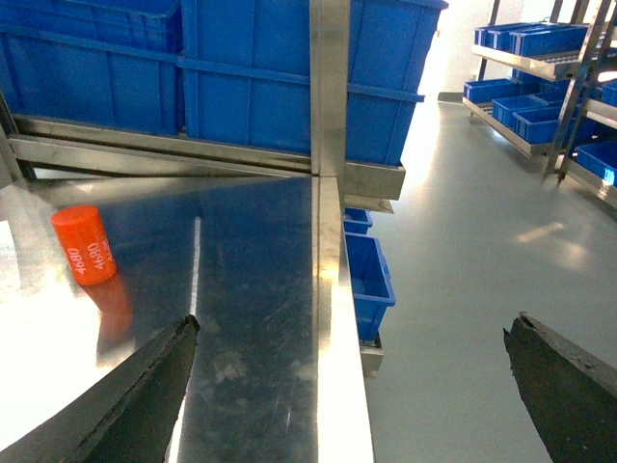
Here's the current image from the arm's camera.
I'd like the distance from the camera to the capacitor at pixel (83, 244). Answer in meters. -> 0.427
I want to know how far the spot at pixel (161, 393) is from the camera. Answer in meters. -> 0.085
Measure the straight-line distance from the spot at pixel (354, 64) to the capacitor at pixel (83, 244). Answer in meters. -> 0.553
What depth does the camera see the spot at pixel (354, 64) at? Answer in meters. -> 0.717
Nearer to camera: the spot at pixel (316, 383), or the spot at pixel (20, 327)? -> spot at pixel (316, 383)
what is distance of the spot at pixel (132, 266) to the camera
Answer in meters. -> 0.487
